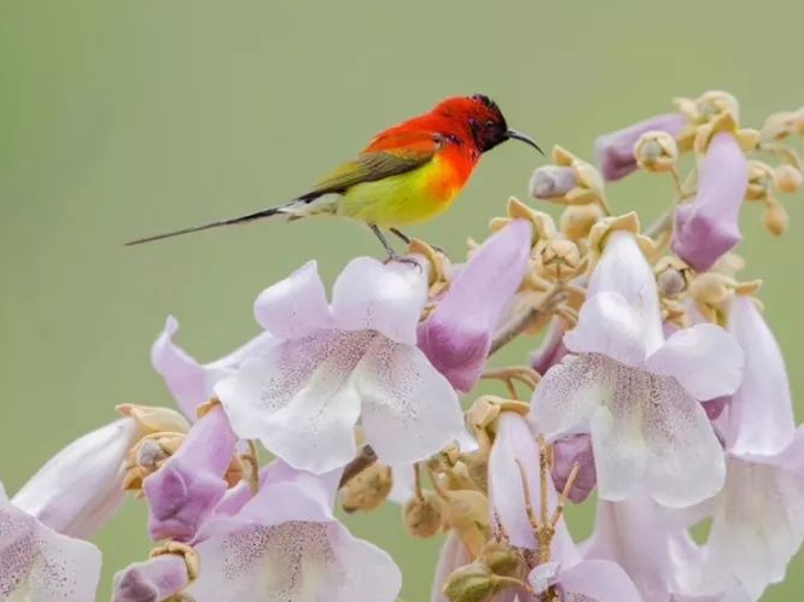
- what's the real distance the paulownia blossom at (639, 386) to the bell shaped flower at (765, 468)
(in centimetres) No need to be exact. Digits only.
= 6
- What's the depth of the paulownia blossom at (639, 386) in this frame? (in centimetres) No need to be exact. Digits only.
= 72
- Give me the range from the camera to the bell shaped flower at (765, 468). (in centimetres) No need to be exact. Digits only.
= 76
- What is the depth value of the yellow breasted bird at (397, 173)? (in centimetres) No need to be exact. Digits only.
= 79
